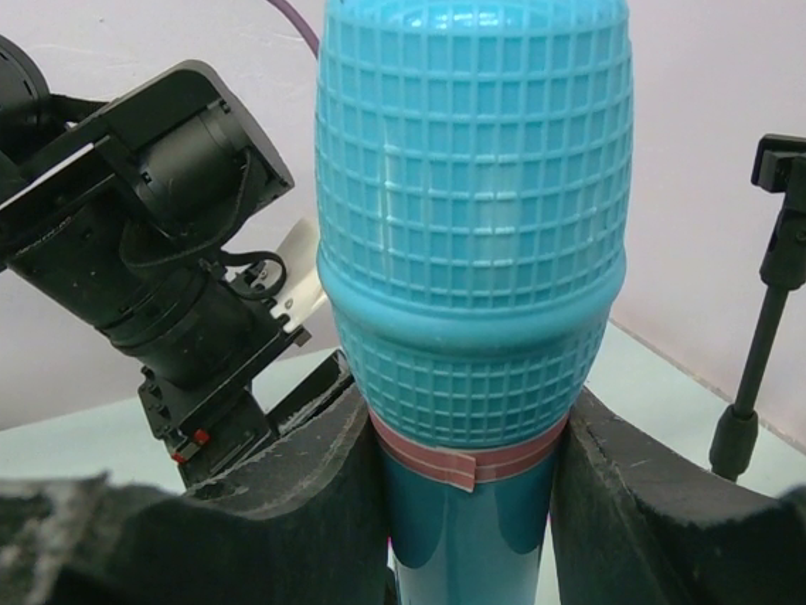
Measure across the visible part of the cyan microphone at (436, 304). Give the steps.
Physical span ≈ 3.5 cm
Edge pixels: (332, 304), (611, 304)
Apparent span = 611 - 332 = 279 px
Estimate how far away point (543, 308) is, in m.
0.071
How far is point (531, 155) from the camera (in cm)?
6.1
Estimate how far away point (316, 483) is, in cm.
7.7
